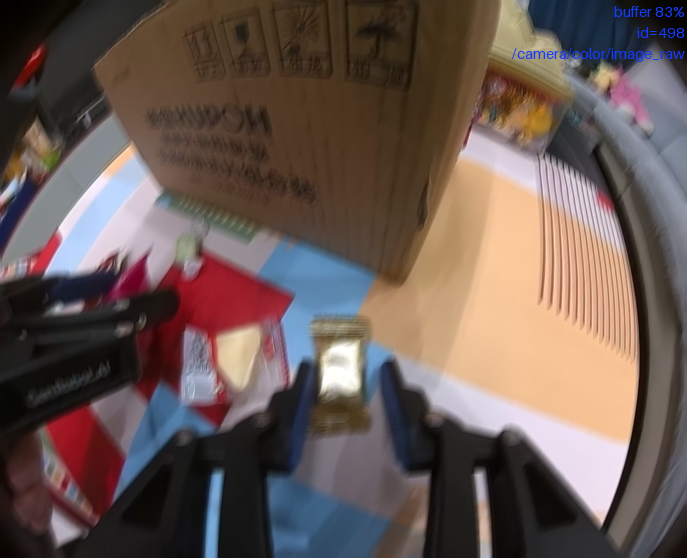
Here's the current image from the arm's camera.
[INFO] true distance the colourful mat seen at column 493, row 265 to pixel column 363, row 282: 9 cm.
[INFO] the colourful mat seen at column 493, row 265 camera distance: 15 cm.
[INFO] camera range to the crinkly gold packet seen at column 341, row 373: 12 cm.
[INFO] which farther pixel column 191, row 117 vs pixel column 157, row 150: Pixel column 157, row 150.
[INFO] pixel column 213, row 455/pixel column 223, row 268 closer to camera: Pixel column 213, row 455.
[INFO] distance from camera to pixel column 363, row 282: 15 cm.
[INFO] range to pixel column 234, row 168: 11 cm.
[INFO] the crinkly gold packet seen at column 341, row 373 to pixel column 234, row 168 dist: 11 cm.
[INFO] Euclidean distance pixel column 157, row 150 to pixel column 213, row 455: 18 cm.
